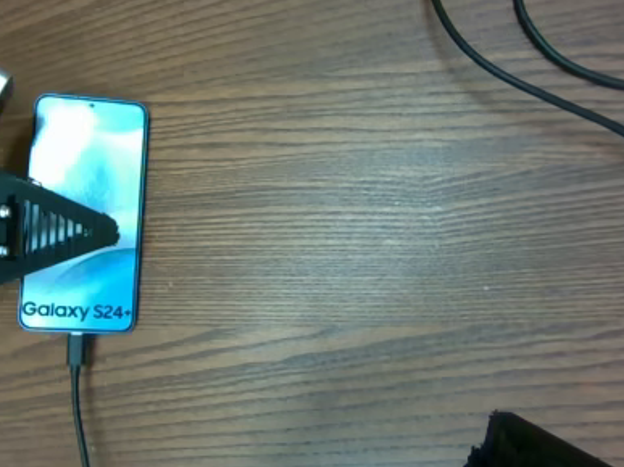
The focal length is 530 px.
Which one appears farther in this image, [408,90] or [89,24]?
[89,24]

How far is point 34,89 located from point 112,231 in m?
0.156

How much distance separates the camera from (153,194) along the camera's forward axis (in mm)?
350

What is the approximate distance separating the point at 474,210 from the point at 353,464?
0.169 metres

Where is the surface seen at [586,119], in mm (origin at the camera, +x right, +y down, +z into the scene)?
(155, -65, 327)

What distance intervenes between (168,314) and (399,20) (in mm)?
242

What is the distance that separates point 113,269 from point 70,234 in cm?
5.7

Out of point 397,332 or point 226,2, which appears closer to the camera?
point 397,332

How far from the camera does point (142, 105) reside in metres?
0.354

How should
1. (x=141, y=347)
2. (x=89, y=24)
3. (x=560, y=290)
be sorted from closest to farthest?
(x=560, y=290) → (x=141, y=347) → (x=89, y=24)

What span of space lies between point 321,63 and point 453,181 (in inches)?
4.42

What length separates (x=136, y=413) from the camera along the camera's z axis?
1.107 feet

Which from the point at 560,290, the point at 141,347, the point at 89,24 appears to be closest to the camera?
the point at 560,290

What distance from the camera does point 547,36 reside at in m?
0.334

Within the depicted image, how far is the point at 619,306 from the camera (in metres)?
0.316

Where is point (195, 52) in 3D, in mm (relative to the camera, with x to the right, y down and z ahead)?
(-81, -126, 357)

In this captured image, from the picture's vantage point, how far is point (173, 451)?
332mm

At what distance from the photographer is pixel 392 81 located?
1.119 feet

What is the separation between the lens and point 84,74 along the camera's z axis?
1.198ft

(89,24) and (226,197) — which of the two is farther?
(89,24)

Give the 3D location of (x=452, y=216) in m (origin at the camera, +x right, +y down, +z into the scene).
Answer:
(0.082, -0.010, 0.330)

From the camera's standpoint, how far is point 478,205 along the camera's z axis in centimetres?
32.9

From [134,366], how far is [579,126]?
0.312 m
